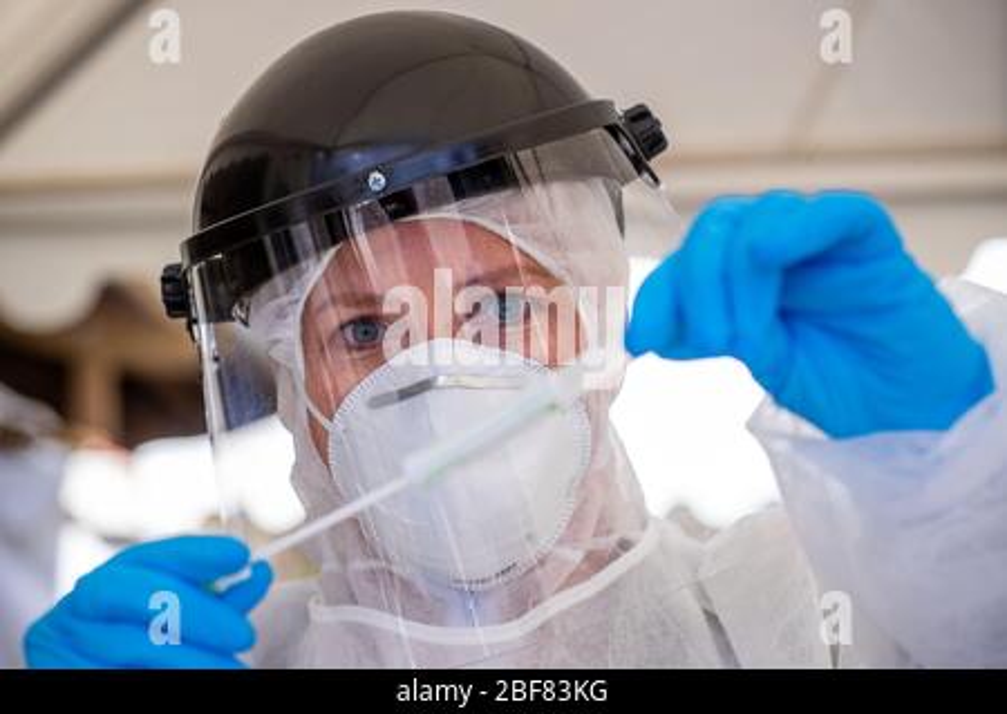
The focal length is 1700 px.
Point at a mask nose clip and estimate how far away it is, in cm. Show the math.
Pixel: (446, 386)
Opposite edges: (368, 399), (522, 377)
Apparent size = sqrt((522 - 368)**2 + (399 - 377)**2) = 156 px
Actual size ~ 6.4 cm
Depth = focal length * actual size / apparent size = 1700 * 6.4 / 156 = 69.7 cm
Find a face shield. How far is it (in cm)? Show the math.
Pixel: (433, 377)
Opposite edges: (361, 645), (509, 157)
Apparent size = sqrt((509 - 361)**2 + (645 - 157)**2) = 510 px
Actual size ~ 21.9 cm
Depth = focal length * actual size / apparent size = 1700 * 21.9 / 510 = 73.0 cm
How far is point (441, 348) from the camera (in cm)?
71.0
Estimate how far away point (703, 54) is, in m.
0.937
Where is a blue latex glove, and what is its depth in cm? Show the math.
Pixel: (815, 312)
Opposite edges: (667, 258), (990, 383)
Apparent size = sqrt((990 - 667)**2 + (383 - 258)**2) = 346 px
Actual size ~ 13.2 cm
Depth = focal length * actual size / apparent size = 1700 * 13.2 / 346 = 64.9 cm
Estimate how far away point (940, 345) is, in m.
0.650
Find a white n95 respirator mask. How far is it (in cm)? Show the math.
Pixel: (473, 489)
Opposite edges: (359, 383), (553, 542)
Apparent size = sqrt((553 - 359)**2 + (542 - 383)**2) = 251 px
Actual size ~ 10.4 cm
Depth = focal length * actual size / apparent size = 1700 * 10.4 / 251 = 70.4 cm
